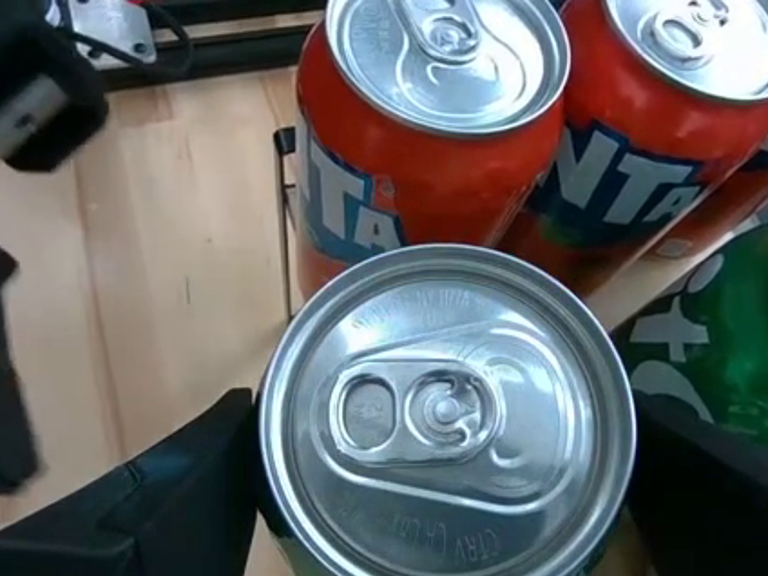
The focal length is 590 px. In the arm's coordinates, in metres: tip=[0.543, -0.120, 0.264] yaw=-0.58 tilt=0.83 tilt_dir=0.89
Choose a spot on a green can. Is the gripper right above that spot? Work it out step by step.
Green can: pixel (450, 435)
Where the gripper would land: (457, 421)
Gap right in the image: about -0.004 m
Gap up in the image: about -0.008 m
Image right, in the arm's axes = (cos(yaw), sin(yaw)) = (cos(-0.58), sin(-0.58)) = (0.836, -0.548)
Image up, in the arm's axes = (-sin(yaw), cos(yaw)) = (0.548, 0.836)
Move = gap right * image right + gap up * image up = -0.004 * (0.836, -0.548) + (-0.008) * (0.548, 0.836) = (-0.008, -0.004) m
Goal = tip + move = (0.543, -0.120) + (-0.008, -0.004) = (0.535, -0.124) m
Length of the move = sqrt((-0.008)^2 + (-0.004)^2) = 0.009 m
Lined up (within 0.02 m)? 0.009 < 0.02, so yes
